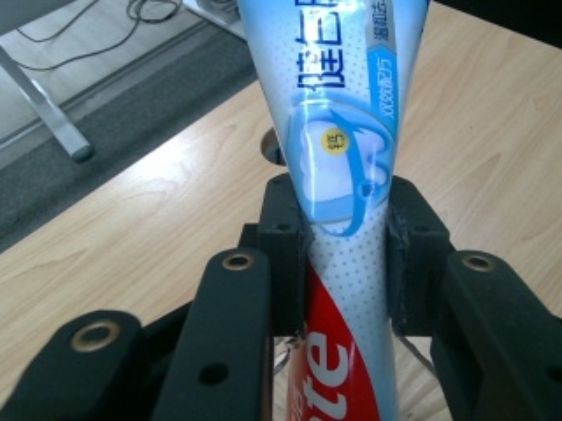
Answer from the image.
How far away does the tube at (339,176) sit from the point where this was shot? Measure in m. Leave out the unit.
0.088
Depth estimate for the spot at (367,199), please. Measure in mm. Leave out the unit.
88
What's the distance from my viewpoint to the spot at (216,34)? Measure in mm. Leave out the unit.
1510
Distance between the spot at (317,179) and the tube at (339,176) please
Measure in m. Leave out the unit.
0.005
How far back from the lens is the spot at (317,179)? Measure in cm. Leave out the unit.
8.9
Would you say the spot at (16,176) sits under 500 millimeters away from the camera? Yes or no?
No.
